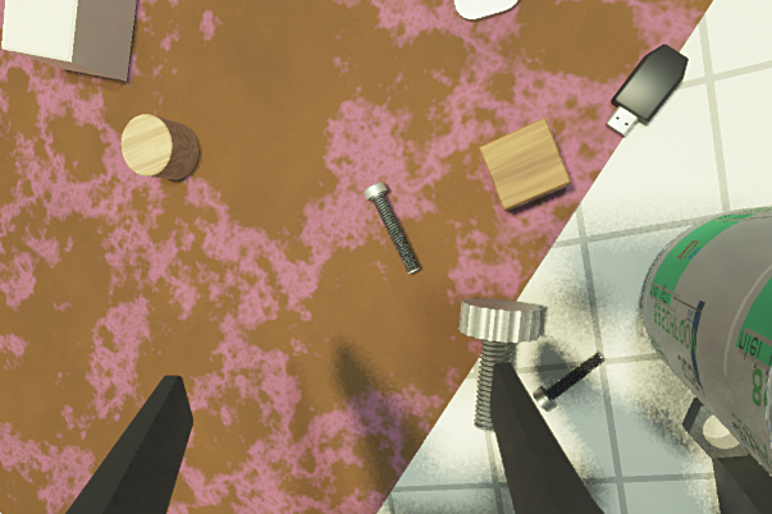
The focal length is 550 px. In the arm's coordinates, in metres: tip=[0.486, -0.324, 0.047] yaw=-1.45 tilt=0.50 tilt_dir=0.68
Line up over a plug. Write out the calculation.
Plug: at (647, 88)
Spot straight below the gripper: (409, 331)
Offset right in the image ≈ 0.086 m
Offset up in the image ≈ 0.086 m
Image right, in the arm's axes = (cos(yaw), sin(yaw)) = (cos(-1.45), sin(-1.45)) = (0.121, -0.993)
Image up, in the arm's axes = (-sin(yaw), cos(yaw)) = (0.993, 0.121)
Move = offset right × image right + offset up × image up = 0.086 × (0.121, -0.993) + 0.086 × (0.993, 0.121) = (0.096, -0.075) m
Target = tip + move = (0.486, -0.324) + (0.096, -0.075) = (0.582, -0.399) m
Distance to move = √(0.096² + (-0.075)²) = 0.122 m
Lined up to begin with (within 0.02 m)? 0.122 ≥ 0.02, so no
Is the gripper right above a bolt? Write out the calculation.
Bolt: at (498, 327)
Spot straight below the gripper: (409, 331)
Offset right in the image ≈ 0.038 m
Offset up in the image ≈ 0.006 m
Image right, in the arm's axes = (cos(yaw), sin(yaw)) = (cos(-1.45), sin(-1.45)) = (0.121, -0.993)
Image up, in the arm's axes = (-sin(yaw), cos(yaw)) = (0.993, 0.121)
Move = offset right × image right + offset up × image up = 0.038 × (0.121, -0.993) + 0.006 × (0.993, 0.121) = (0.011, -0.037) m
Target = tip + move = (0.486, -0.324) + (0.011, -0.037) = (0.497, -0.361) m
Distance to move = √(0.011² + (-0.037)²) = 0.039 m
Lined up (within 0.02 m)? 0.039 ≥ 0.02, so no
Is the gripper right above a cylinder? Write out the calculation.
Cylinder: at (159, 147)
Spot straight below the gripper: (409, 331)
Offset right in the image ≈ -0.099 m
Offset up in the image ≈ 0.080 m
Image right, in the arm's axes = (cos(yaw), sin(yaw)) = (cos(-1.45), sin(-1.45)) = (0.121, -0.993)
Image up, in the arm's axes = (-sin(yaw), cos(yaw)) = (0.993, 0.121)
Move = offset right × image right + offset up × image up = -0.099 × (0.121, -0.993) + 0.080 × (0.993, 0.121) = (0.067, 0.108) m
Target = tip + move = (0.486, -0.324) + (0.067, 0.108) = (0.553, -0.216) m
Distance to move = √(0.067² + 0.108²) = 0.127 m
Lined up (within 0.02 m)? 0.127 ≥ 0.02, so no
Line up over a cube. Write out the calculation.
Cube: at (525, 165)
Spot straight below the gripper: (409, 331)
Offset right in the image ≈ 0.047 m
Offset up in the image ≈ 0.062 m
Image right, in the arm's axes = (cos(yaw), sin(yaw)) = (cos(-1.45), sin(-1.45)) = (0.121, -0.993)
Image up, in the arm's axes = (-sin(yaw), cos(yaw)) = (0.993, 0.121)
Move = offset right × image right + offset up × image up = 0.047 × (0.121, -0.993) + 0.062 × (0.993, 0.121) = (0.067, -0.039) m
Target = tip + move = (0.486, -0.324) + (0.067, -0.039) = (0.553, -0.363) m
Distance to move = √(0.067² + (-0.039)²) = 0.078 m
Lined up to begin with (within 0.02 m)? 0.078 ≥ 0.02, so no
